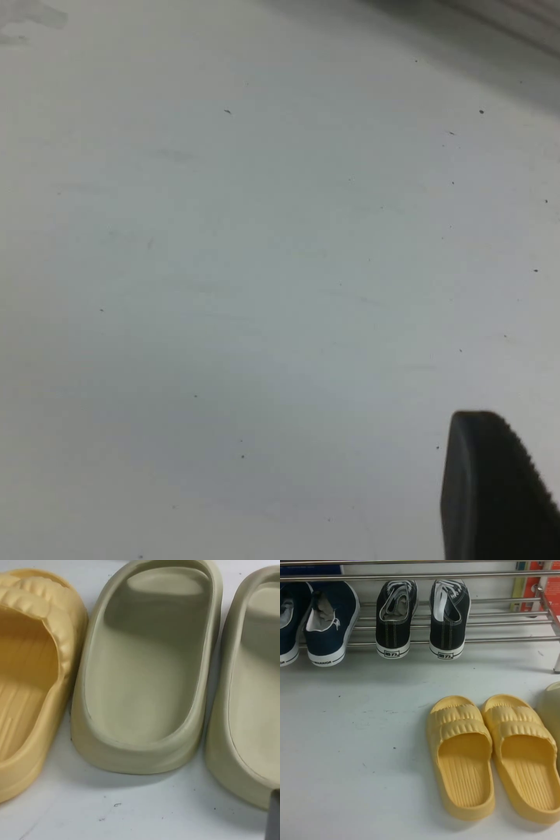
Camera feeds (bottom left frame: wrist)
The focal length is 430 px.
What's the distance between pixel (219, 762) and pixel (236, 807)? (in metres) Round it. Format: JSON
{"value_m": 0.03}
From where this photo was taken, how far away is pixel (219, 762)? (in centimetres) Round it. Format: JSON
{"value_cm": 25}
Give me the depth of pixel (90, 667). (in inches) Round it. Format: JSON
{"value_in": 12}
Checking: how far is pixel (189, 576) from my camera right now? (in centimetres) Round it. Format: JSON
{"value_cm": 35}
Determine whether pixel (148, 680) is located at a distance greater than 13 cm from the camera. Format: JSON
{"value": true}
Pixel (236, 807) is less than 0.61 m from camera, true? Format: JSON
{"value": true}
